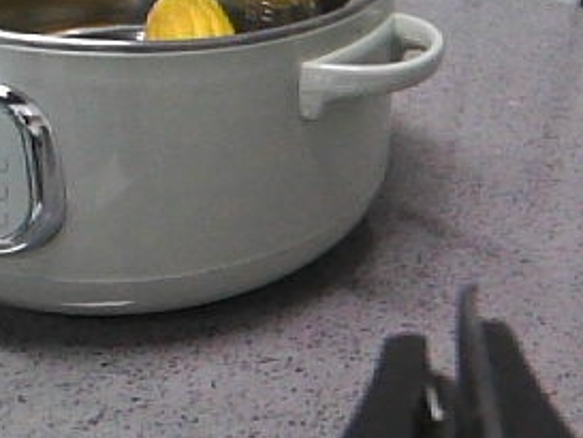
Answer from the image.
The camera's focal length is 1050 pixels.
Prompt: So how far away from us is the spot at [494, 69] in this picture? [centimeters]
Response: 70.0

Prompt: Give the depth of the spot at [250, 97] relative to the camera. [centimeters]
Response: 39.9

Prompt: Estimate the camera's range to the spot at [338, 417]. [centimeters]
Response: 41.9

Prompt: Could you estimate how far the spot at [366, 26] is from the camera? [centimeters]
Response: 42.5

